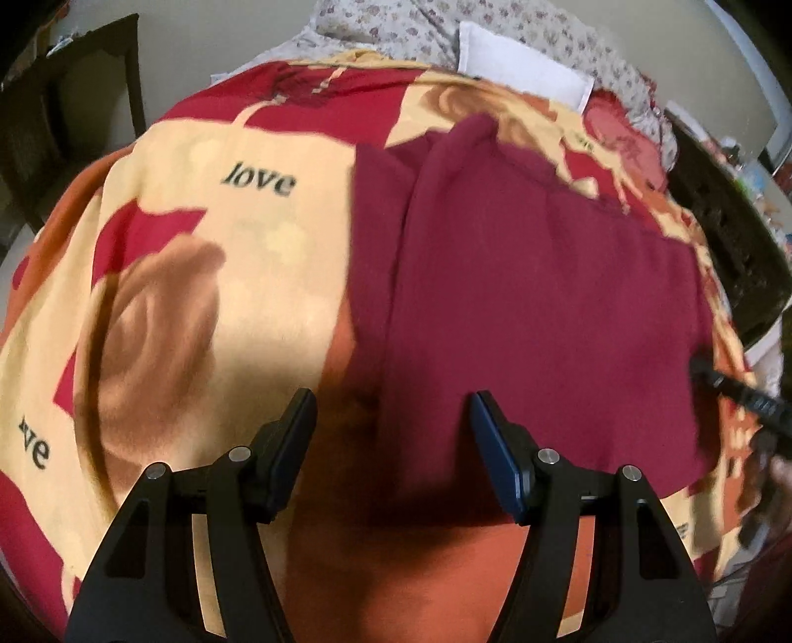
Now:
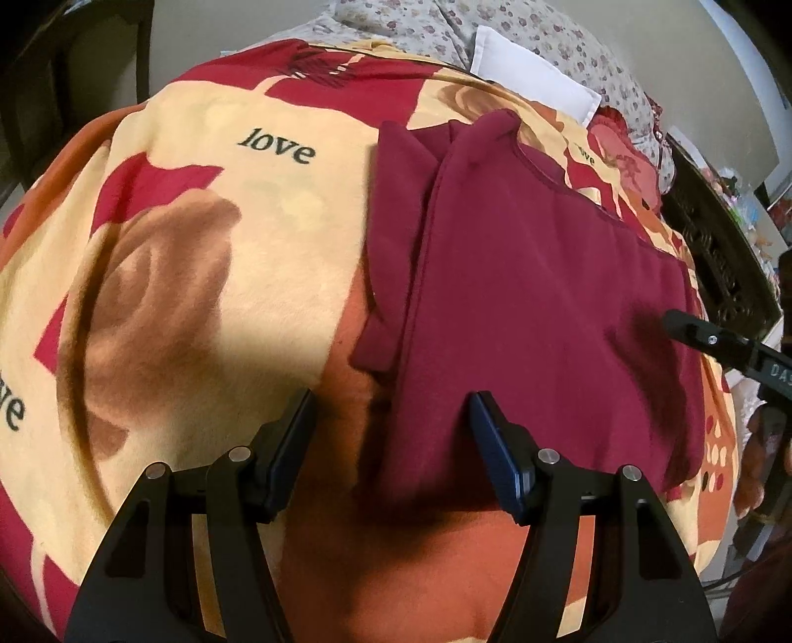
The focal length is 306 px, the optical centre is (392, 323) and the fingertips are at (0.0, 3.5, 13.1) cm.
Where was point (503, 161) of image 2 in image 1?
[485, 167]
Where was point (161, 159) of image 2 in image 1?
[151, 204]
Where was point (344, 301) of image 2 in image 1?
[332, 331]
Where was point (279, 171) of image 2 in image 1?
[261, 206]
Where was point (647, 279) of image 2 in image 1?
[651, 269]
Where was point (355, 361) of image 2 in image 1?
[345, 387]
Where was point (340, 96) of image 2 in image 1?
[322, 116]
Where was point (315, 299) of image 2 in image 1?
[303, 332]
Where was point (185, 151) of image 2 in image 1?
[173, 194]
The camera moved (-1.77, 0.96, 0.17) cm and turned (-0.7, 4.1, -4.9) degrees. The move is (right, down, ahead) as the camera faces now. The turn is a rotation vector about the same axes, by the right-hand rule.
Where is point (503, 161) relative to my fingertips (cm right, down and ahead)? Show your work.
Same point in image 1: (485, 167)
Lens distortion: too large to triangulate
Depth by eye ≈ 17.8 cm
Right of the camera ≈ 7.6 cm
Down from the camera ≈ -11.1 cm
Offset = (right, down, depth) - fingertips = (7.6, -11.1, 17.8) - (0.0, 3.5, 13.1) = (7.6, -14.6, 4.7) cm
Between the fingers? no
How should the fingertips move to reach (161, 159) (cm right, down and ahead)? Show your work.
Same point in image 1: (151, 204)
Lens distortion: large, but it has little effect on this depth
With the camera's turn undone = (151, 204) rotated by (0.7, -4.1, 4.9) degrees = (124, 170)
Shift in x = 124 - 161 = -37 px
Pixels from centre = 124 - 392 = -268 px
Depth = (focal length · move right - pixels from centre · move ahead) / shift = (306 · (-1.77) - (-268) · 0.17) / (-37) = (-541.62 - (-45.56)) / (-37) = -496.06 / (-37) = 13.4 cm
Right of the camera ≈ -14.9 cm
Down from the camera ≈ -10.7 cm
Offset = (right, down, depth) - fingertips = (-14.9, -10.7, 13.4) - (0.0, 3.5, 13.1) = (-14.9, -14.2, 0.3) cm
Between the fingers? no
